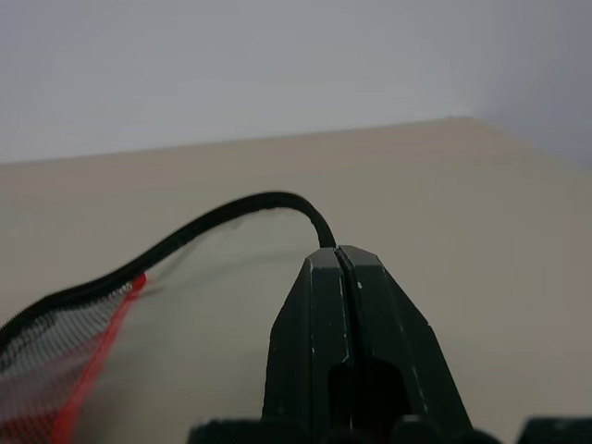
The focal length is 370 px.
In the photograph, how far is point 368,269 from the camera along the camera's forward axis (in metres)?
0.08

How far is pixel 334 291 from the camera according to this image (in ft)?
0.24

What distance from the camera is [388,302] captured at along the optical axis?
6.9 cm

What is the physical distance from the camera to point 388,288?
0.238 ft

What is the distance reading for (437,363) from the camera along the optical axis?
0.201 feet

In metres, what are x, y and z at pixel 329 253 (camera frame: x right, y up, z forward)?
(0.009, -0.007, 0.089)

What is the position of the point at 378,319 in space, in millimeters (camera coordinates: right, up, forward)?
(16, -17, 66)

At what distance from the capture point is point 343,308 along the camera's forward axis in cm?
6.9

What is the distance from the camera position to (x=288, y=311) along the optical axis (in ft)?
0.24

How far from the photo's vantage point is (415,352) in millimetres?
62

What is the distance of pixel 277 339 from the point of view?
0.07m

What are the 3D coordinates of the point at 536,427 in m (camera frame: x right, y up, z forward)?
(0.032, -0.027, 0.047)
